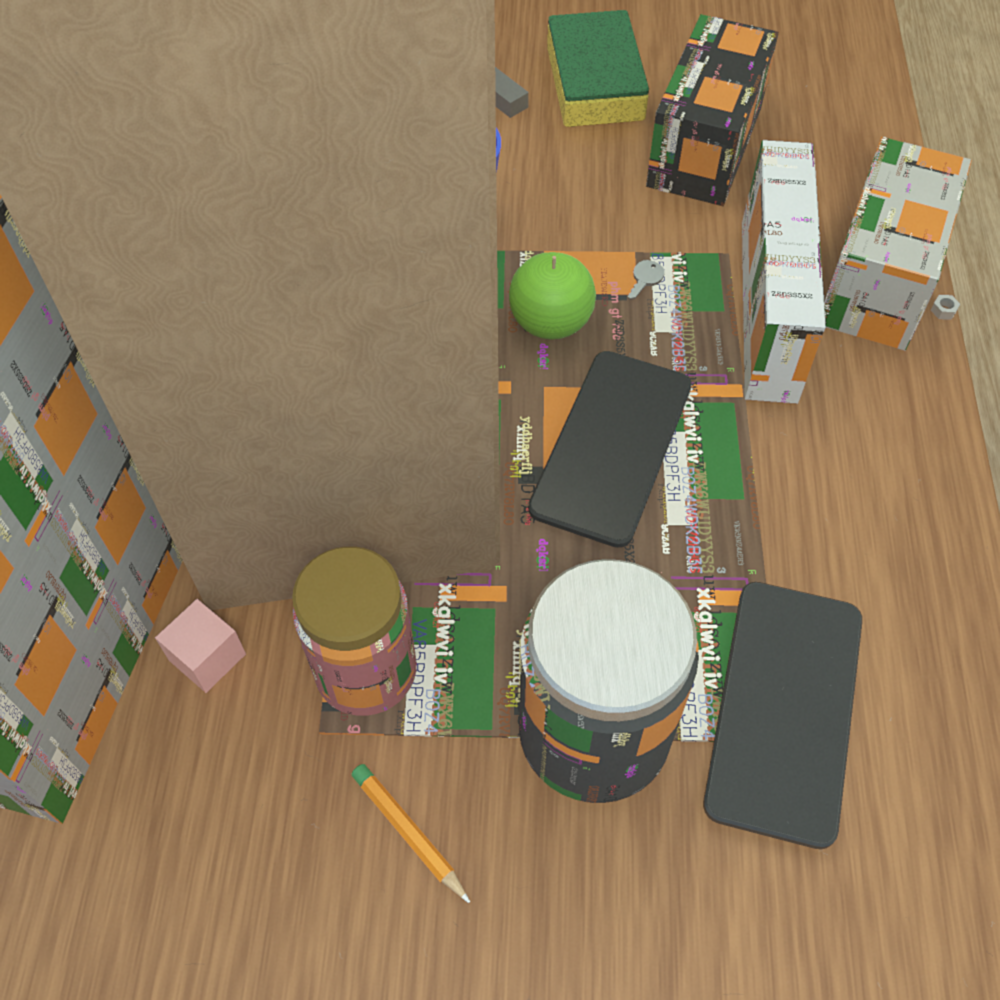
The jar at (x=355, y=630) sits 58.7 cm from the camera.
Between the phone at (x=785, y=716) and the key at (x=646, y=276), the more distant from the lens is the key.
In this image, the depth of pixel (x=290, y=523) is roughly 64.0 cm.
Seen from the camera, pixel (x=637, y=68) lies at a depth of 93.4 cm.
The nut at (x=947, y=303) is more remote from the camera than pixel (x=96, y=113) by 44.1 cm.
